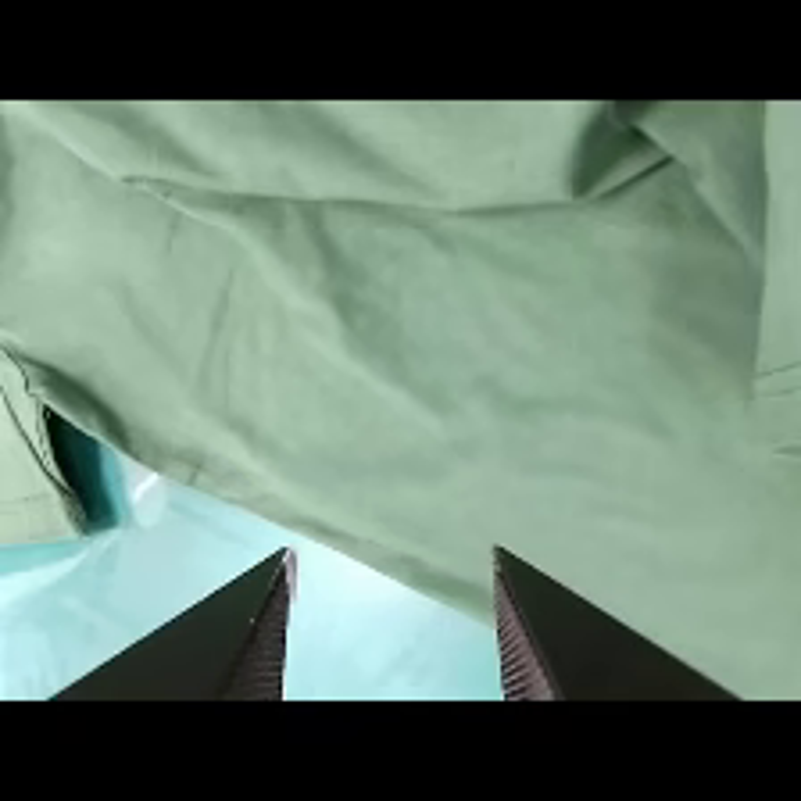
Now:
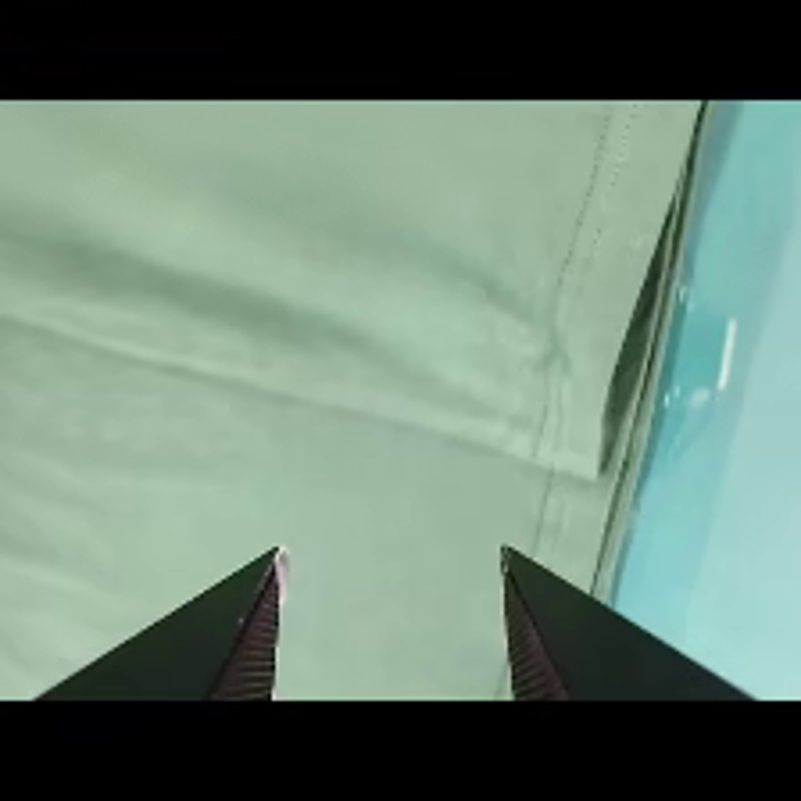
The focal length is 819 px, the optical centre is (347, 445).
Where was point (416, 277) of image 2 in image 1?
out of view
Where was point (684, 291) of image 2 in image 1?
out of view
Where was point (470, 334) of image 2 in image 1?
out of view
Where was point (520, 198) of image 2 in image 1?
out of view
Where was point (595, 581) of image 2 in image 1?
out of view
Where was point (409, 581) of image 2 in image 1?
out of view
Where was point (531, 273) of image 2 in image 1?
out of view
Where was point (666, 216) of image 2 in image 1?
out of view
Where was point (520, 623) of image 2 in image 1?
on the gripper
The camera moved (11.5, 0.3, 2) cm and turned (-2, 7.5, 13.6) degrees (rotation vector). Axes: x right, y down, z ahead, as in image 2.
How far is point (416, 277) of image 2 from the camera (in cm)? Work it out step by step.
Same point in image 1: out of view, so can't triangulate
Estimated depth ≈ 28.1 cm
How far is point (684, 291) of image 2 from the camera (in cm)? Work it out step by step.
Same point in image 1: out of view, so can't triangulate
Estimated depth ≈ 26.1 cm
